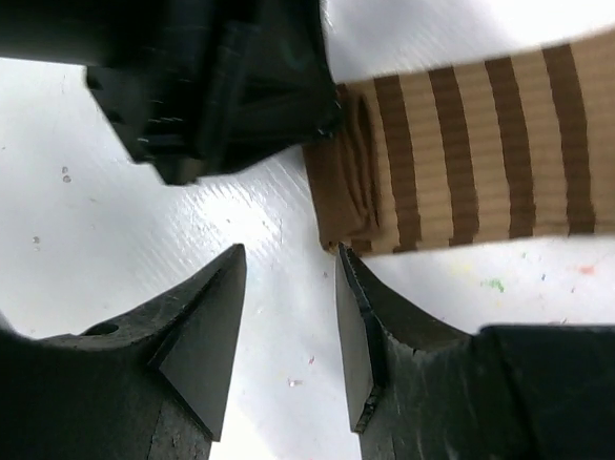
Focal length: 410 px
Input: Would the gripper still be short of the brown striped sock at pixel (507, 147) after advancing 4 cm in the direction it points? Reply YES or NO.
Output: YES
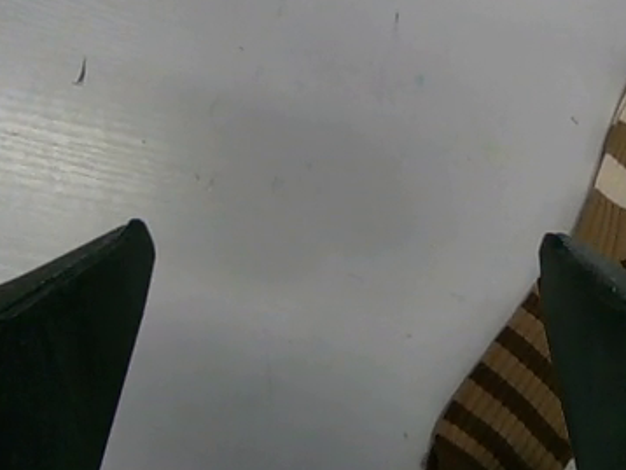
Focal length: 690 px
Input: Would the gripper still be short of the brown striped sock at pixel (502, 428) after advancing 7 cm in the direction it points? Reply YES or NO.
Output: NO
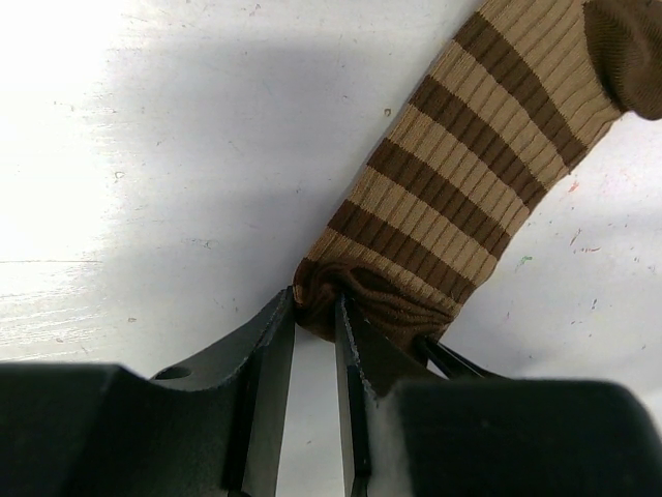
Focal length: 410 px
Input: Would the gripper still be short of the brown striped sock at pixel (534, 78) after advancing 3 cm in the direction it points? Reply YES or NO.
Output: YES
